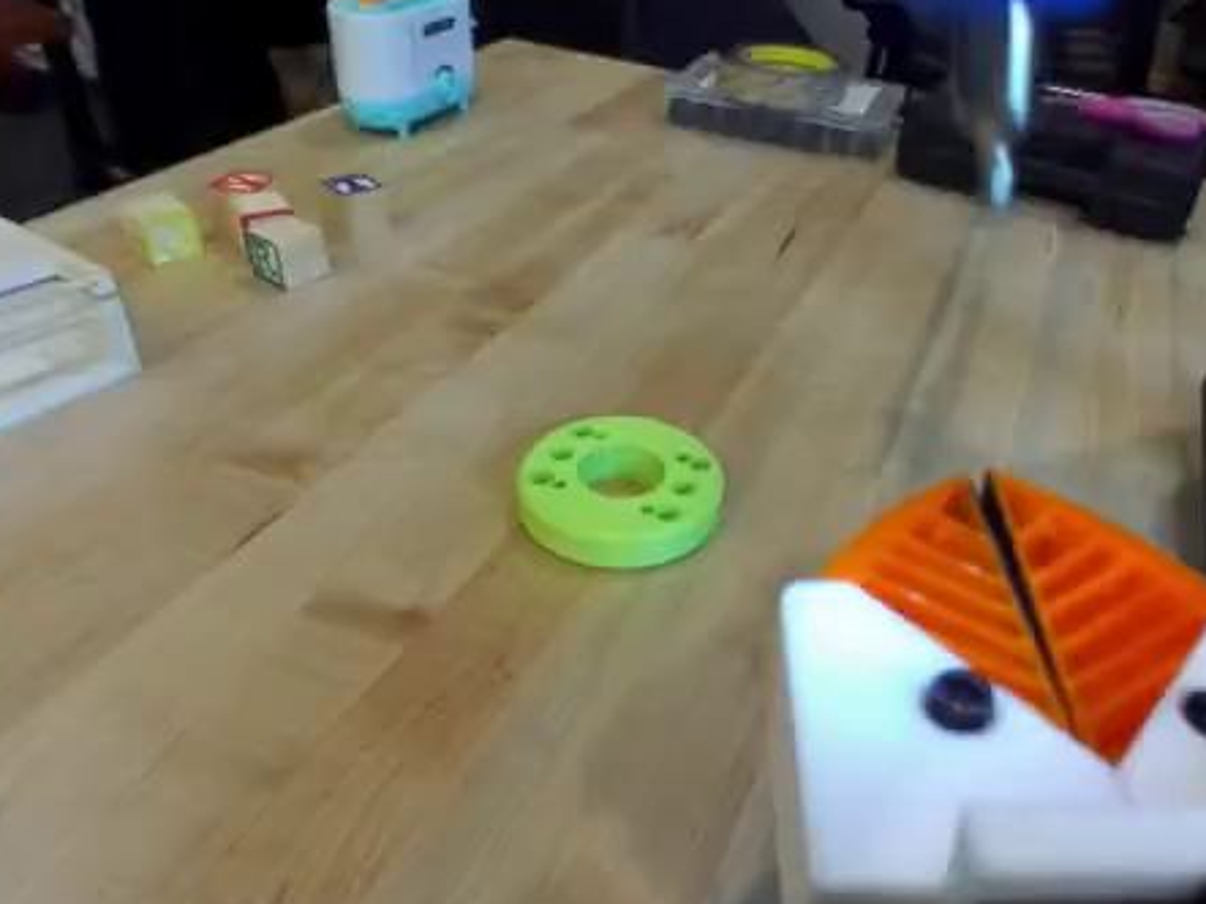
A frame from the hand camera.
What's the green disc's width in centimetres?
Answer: 8.6
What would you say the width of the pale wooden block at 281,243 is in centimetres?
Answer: 4.1
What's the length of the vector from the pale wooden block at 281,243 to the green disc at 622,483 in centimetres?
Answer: 26.2
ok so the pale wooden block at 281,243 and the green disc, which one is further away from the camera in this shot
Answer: pale wooden block
